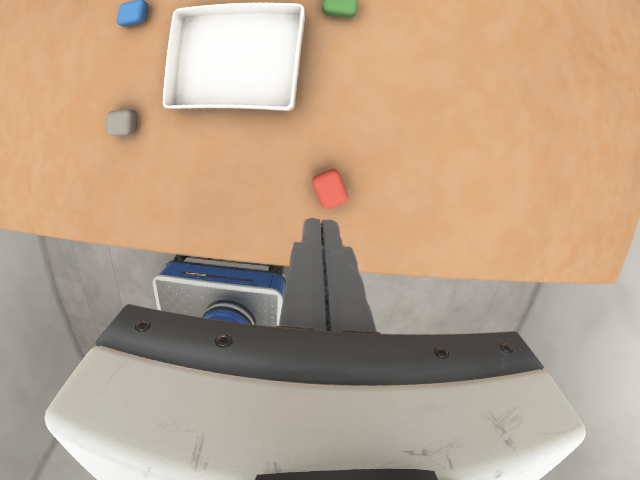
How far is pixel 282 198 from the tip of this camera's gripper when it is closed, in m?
0.18

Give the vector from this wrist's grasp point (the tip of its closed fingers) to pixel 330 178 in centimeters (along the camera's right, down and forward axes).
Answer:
(1.3, -6.9, 13.3)

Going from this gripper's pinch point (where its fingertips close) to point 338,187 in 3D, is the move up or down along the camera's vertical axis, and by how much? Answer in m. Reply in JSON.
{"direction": "up", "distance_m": 0.059}

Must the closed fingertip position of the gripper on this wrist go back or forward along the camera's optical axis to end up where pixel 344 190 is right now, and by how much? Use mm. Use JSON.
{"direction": "forward", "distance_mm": 141}

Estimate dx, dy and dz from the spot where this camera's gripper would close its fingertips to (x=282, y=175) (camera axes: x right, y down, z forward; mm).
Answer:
(-47, -78, 156)

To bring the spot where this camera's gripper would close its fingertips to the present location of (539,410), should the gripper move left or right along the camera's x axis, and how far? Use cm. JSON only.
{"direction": "right", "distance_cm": 5.5}

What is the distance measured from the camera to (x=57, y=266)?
51.34 inches

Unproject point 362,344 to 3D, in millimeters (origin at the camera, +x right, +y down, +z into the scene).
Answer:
(11, 28, 74)

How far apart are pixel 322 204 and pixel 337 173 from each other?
4.2 cm

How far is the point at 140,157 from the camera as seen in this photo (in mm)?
347

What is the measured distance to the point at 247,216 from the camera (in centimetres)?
38.4

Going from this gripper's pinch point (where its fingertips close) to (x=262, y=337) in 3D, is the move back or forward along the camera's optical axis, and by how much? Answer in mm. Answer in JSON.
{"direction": "back", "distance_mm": 136}

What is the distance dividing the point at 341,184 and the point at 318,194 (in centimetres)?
3.0

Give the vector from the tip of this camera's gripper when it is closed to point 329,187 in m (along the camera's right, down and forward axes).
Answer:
(0.012, -0.059, 0.137)

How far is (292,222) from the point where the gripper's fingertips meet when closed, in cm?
18.5

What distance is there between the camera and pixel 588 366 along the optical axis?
2.933 ft

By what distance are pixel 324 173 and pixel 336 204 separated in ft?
0.13

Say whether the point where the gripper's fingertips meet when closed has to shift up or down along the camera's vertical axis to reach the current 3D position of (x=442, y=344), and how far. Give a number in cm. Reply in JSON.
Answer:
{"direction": "down", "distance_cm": 3.4}

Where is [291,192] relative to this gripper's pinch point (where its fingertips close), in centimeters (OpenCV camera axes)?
(-3.6, -5.8, 16.5)

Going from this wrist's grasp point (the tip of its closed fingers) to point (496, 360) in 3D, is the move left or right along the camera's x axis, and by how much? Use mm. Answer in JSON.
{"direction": "right", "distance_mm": 51}
